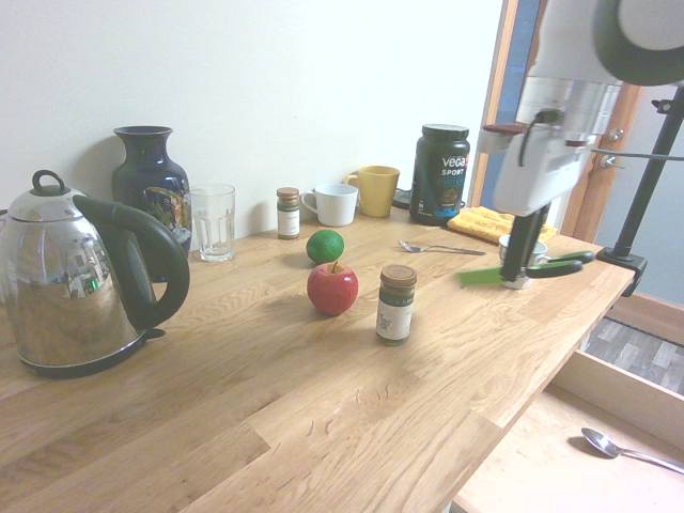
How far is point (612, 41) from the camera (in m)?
0.30
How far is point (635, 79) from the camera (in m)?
0.31
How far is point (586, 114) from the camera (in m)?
0.41
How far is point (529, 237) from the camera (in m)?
0.49
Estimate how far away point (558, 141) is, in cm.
41.7
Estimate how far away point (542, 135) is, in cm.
39.0
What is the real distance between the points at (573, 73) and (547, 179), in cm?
10.1
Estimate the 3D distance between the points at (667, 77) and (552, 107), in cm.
12.2
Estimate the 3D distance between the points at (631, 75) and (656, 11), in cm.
4.4
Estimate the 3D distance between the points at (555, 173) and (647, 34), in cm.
18.0
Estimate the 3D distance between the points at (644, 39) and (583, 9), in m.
0.12
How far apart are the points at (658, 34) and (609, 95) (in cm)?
13.8
